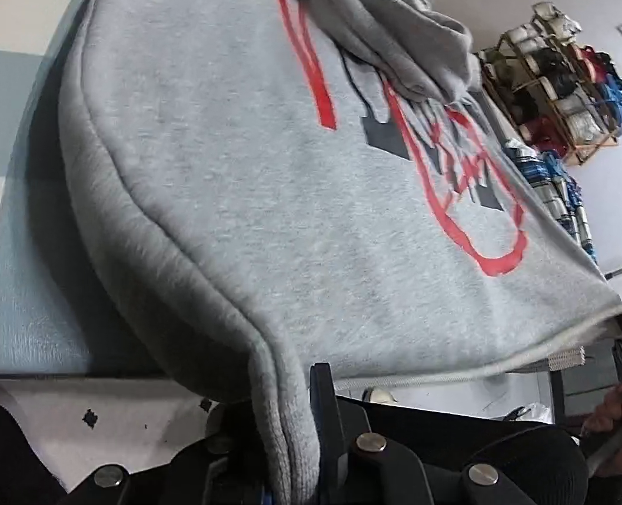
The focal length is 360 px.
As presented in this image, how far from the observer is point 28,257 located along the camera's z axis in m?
0.080

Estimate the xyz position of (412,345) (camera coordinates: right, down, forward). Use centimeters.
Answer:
(5.4, 4.9, 18.3)

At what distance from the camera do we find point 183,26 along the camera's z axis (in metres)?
0.149

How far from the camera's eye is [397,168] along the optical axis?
0.755 feet

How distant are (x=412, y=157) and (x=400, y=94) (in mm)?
82

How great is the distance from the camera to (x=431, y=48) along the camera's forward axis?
0.830 ft

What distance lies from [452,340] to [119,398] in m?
0.436

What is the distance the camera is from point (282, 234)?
0.480 ft

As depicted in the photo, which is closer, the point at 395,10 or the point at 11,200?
the point at 11,200

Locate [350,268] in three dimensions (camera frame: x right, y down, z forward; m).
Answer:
(0.018, 0.007, 0.167)

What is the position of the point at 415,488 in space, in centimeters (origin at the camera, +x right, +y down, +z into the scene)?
(2.2, 4.6, 5.8)

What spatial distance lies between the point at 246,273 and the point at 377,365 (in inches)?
3.23

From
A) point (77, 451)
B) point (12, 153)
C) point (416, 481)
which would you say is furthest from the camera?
point (77, 451)

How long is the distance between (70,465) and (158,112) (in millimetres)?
467

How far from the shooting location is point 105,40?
112 millimetres

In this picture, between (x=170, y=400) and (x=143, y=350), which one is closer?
(x=143, y=350)

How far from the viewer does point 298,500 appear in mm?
65

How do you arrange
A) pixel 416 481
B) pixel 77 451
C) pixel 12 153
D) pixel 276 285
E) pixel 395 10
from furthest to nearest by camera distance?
pixel 77 451 > pixel 395 10 > pixel 276 285 > pixel 12 153 > pixel 416 481

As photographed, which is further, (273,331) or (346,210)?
(346,210)

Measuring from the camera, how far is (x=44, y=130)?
93 mm

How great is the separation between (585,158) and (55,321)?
1.637 m

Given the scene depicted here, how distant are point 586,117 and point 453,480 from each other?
1.502 meters

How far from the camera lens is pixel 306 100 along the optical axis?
0.191m
